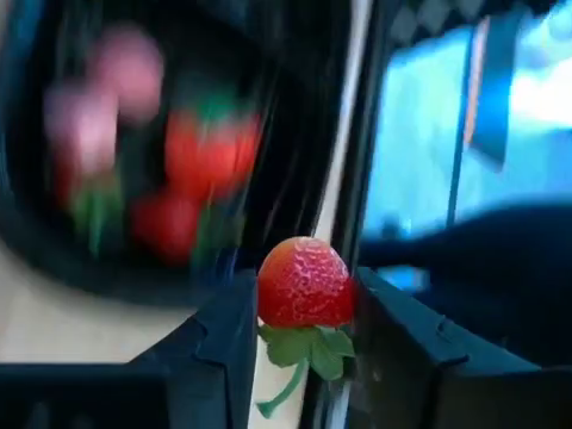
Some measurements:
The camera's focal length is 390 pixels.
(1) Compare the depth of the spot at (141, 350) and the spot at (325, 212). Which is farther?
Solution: the spot at (325, 212)
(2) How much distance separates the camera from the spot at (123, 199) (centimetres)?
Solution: around 17.2 cm
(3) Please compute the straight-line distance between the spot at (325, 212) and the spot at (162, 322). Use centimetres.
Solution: around 14.1 cm
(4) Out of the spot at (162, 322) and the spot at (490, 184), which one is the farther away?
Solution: the spot at (490, 184)
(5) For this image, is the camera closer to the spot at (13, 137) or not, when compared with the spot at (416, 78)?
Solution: yes
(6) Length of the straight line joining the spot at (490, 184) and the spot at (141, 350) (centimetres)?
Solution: around 208.9 cm
